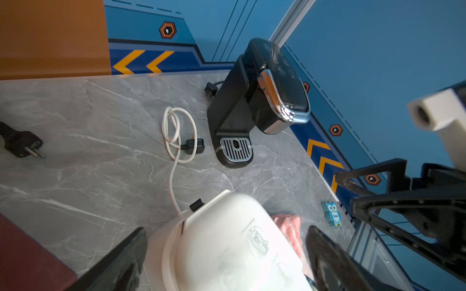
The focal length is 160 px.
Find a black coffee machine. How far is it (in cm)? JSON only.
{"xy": [261, 97], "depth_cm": 32.1}
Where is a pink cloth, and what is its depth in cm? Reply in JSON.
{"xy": [287, 221], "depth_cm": 37.5}
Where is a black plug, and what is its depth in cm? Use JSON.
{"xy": [188, 147], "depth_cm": 39.3}
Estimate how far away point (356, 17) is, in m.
0.502
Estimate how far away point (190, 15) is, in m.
0.423
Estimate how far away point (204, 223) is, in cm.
13.4
